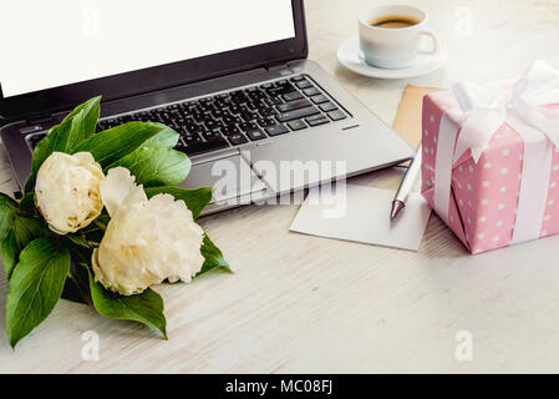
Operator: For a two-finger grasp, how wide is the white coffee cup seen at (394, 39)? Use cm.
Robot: About 8.3 cm across.
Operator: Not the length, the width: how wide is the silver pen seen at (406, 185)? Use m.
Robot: Maybe 0.012 m.
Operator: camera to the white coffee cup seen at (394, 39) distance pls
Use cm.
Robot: It's 115.0 cm away.
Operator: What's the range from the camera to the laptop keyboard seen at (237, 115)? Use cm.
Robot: Roughly 105.6 cm from the viewpoint.
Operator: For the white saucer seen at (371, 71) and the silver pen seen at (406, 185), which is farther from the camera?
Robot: The white saucer lies farther out.
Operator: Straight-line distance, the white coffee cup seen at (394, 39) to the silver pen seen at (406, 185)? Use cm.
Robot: My estimate is 24.8 cm.
